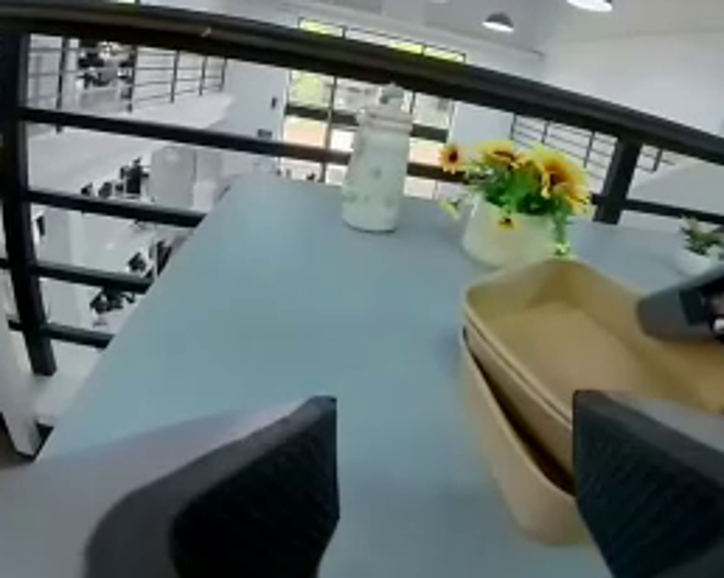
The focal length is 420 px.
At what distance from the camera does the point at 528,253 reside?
47.9 centimetres

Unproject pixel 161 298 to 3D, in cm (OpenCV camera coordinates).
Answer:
(-16.9, 1.2, 36.1)

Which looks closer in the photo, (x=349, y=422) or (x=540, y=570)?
(x=540, y=570)

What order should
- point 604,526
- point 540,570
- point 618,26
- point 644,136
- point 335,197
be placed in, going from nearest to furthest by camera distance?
point 604,526 < point 540,570 < point 335,197 < point 644,136 < point 618,26

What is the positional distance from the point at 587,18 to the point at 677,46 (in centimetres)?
158.8

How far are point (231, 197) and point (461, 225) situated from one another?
0.346 m

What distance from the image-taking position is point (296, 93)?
5.855 metres

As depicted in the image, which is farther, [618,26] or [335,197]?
[618,26]

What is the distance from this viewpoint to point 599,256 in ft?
2.055

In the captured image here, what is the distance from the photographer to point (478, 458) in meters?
0.259

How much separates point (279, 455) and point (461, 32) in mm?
6860

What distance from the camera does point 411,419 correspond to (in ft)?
0.940

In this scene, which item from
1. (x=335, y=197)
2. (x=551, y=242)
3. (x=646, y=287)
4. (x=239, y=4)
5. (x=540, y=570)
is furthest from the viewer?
(x=239, y=4)

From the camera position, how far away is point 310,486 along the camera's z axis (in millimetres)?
89

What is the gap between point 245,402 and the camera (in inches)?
11.03

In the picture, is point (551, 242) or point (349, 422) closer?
point (349, 422)

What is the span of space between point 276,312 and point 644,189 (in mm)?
2935

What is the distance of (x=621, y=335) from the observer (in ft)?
0.869

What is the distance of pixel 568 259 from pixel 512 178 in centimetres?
19.9

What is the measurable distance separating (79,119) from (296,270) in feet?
2.269

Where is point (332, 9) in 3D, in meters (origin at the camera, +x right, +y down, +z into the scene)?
(-0.594, -4.073, 5.507)

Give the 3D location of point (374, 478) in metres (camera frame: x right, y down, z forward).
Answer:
(0.005, 0.108, 0.242)

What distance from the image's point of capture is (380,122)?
507mm
